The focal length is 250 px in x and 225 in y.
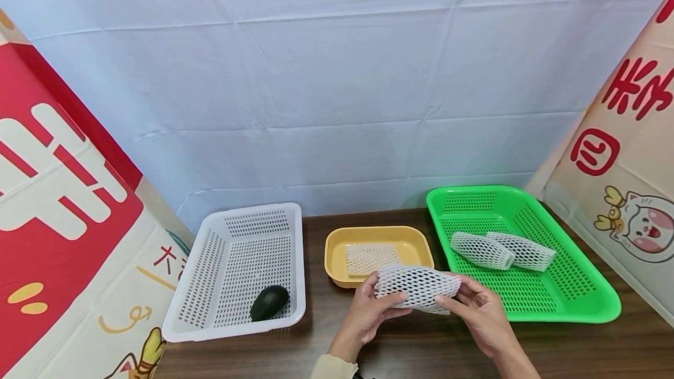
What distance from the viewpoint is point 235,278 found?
25.86 inches

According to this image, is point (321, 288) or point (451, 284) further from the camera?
point (321, 288)

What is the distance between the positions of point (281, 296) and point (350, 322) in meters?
0.227

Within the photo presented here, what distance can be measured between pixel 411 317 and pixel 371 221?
1.061 feet

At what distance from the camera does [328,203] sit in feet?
2.482

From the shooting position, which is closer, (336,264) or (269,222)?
(336,264)

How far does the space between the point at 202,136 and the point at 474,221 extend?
2.469 feet

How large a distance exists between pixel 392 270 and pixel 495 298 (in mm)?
154

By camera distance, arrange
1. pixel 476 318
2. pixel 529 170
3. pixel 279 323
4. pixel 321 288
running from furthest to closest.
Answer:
pixel 529 170 → pixel 321 288 → pixel 279 323 → pixel 476 318

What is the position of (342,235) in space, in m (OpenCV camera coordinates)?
(0.030, 0.134, 0.657)

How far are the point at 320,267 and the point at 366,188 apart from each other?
0.271 metres

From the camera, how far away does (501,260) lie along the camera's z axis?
1.791 feet

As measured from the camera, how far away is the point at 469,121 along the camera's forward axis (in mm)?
562

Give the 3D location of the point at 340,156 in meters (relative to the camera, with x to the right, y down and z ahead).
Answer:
(0.024, -0.090, 0.624)

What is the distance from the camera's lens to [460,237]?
0.624 meters

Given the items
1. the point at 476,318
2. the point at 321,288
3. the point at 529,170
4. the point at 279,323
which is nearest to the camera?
the point at 476,318

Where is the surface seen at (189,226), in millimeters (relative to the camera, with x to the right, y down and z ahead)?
(-399, 118, 711)

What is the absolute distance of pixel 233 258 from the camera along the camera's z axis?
0.708 m

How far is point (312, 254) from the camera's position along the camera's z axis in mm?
688

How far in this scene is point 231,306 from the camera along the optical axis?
1.964ft

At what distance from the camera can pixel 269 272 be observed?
0.659 metres

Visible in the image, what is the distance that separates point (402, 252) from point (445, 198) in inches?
8.61

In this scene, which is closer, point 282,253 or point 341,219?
point 282,253
